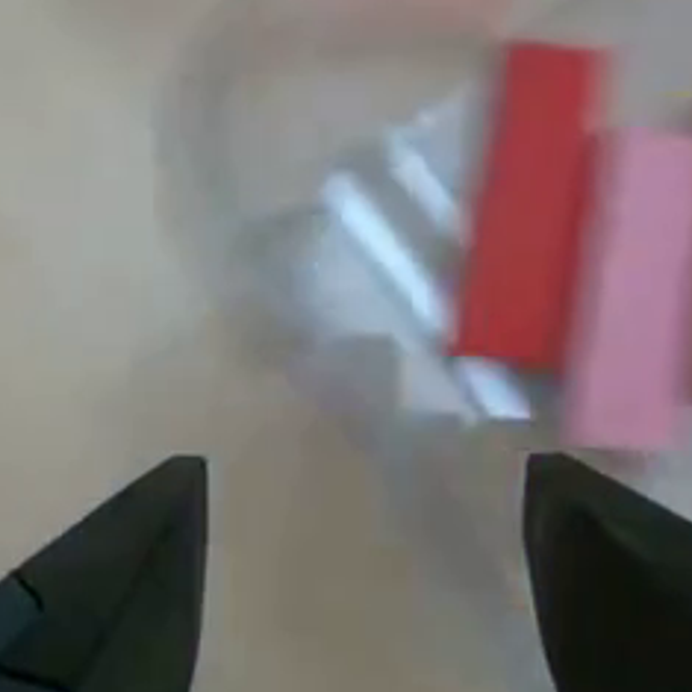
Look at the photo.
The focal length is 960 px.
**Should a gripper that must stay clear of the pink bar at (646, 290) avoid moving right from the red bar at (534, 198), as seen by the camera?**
Yes

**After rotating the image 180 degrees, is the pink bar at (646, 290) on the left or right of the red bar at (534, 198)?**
Left

